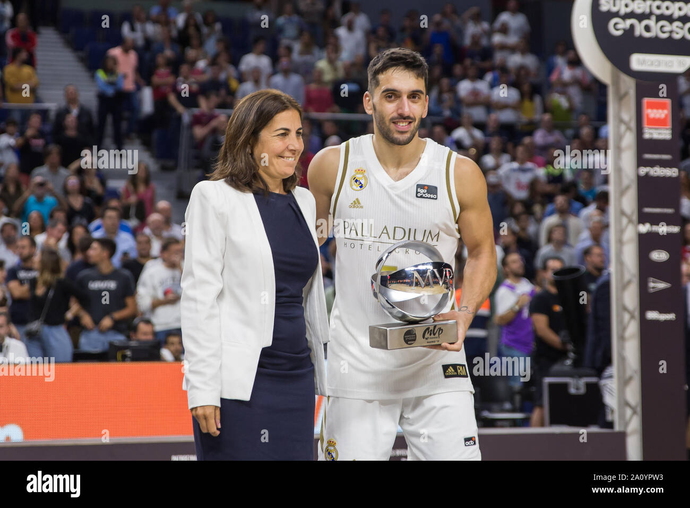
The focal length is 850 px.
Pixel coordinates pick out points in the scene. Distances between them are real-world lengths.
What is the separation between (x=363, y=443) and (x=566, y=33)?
1544 cm

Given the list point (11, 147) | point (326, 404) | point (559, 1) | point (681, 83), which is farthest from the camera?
point (559, 1)

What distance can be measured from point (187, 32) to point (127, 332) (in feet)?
21.1

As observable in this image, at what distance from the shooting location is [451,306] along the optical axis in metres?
3.45

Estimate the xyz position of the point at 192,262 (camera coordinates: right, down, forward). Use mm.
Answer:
(-511, 28, 2840)

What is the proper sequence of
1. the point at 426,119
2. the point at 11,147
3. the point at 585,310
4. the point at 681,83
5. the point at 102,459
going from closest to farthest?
the point at 102,459 < the point at 585,310 < the point at 11,147 < the point at 426,119 < the point at 681,83

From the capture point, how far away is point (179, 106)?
10.8m

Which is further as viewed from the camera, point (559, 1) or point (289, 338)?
point (559, 1)

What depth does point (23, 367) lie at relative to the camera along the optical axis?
5.54m

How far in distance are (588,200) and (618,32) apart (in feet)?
16.7

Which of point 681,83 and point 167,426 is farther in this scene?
point 681,83

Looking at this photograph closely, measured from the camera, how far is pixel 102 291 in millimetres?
7344

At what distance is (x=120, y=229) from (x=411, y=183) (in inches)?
231

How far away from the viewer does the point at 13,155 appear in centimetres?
974

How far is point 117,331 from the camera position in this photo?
732 centimetres

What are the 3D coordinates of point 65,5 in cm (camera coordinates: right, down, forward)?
(-491, -436, 1489)

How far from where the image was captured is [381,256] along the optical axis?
125 inches

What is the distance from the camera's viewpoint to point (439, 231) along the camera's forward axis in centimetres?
340

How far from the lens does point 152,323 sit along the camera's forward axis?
23.7 ft

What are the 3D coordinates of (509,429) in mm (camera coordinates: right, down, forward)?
(1172, 1244, 6031)

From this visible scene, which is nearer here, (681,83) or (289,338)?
(289,338)

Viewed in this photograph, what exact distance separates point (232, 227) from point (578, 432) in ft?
13.2

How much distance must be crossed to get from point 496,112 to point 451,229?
9.40 m
